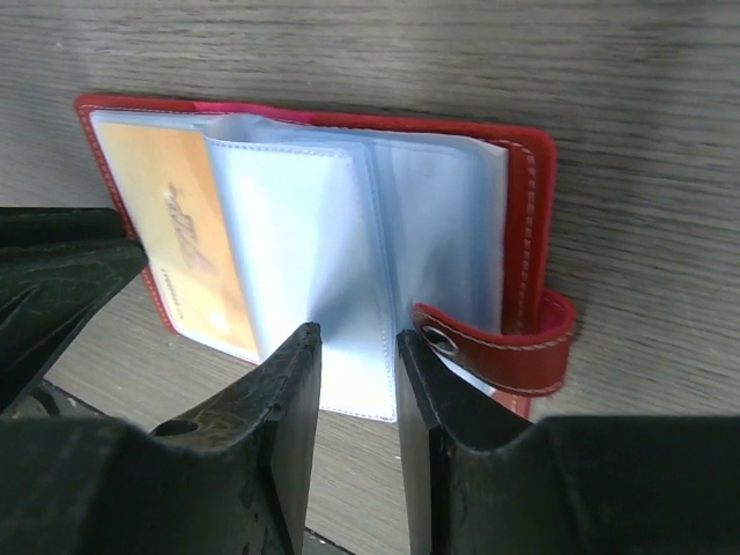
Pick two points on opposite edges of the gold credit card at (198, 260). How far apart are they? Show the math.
Actual size ≈ 9.1 cm
Opposite edges: (146, 126), (235, 356)
Apparent size = √((235 - 146)² + (356 - 126)²) = 247 px
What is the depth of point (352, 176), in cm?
12.6
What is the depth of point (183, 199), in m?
0.16
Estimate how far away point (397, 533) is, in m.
0.23
